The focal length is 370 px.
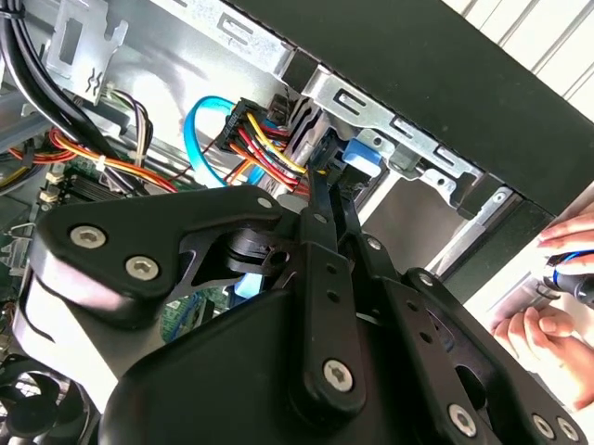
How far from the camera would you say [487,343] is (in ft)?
0.313

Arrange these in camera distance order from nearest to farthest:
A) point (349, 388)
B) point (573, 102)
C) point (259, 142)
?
1. point (349, 388)
2. point (259, 142)
3. point (573, 102)

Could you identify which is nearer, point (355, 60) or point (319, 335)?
point (319, 335)

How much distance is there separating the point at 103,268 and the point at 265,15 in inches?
3.66

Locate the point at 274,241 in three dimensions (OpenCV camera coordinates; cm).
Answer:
(-0.6, 0.6, 11.0)

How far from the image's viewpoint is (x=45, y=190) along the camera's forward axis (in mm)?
303

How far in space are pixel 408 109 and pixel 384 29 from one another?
2.9 centimetres

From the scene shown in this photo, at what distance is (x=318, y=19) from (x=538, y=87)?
0.082 meters

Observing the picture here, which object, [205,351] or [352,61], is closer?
[205,351]

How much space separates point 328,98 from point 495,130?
0.064m

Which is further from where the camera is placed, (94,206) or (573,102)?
(573,102)

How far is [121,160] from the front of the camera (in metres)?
0.217

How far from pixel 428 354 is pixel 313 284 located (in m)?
0.029

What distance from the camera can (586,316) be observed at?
449 millimetres

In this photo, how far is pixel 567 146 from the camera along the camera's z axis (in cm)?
14.1

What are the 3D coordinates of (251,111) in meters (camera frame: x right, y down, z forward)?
(-0.019, -0.048, 0.160)

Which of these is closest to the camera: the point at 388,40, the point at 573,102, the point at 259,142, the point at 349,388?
the point at 349,388

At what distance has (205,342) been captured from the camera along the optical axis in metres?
0.067

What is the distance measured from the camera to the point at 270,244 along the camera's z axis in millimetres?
111

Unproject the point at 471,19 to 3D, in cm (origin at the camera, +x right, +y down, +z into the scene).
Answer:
(13.1, -15.1, 27.2)

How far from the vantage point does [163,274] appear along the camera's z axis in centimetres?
7.2

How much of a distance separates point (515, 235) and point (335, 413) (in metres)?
0.138

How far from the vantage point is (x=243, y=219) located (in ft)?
0.333
